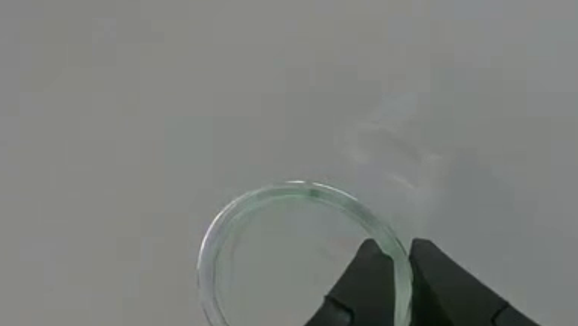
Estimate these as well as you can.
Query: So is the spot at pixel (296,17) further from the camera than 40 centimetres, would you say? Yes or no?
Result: no
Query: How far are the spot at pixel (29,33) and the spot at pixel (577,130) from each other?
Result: 30.5 centimetres
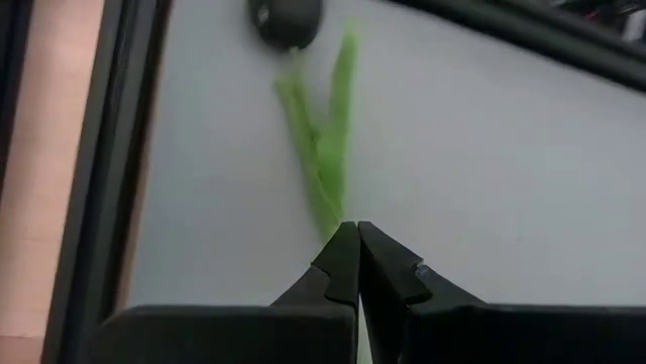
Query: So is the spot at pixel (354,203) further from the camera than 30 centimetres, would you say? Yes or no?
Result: no
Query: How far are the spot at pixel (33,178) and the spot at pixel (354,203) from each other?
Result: 15.5 centimetres
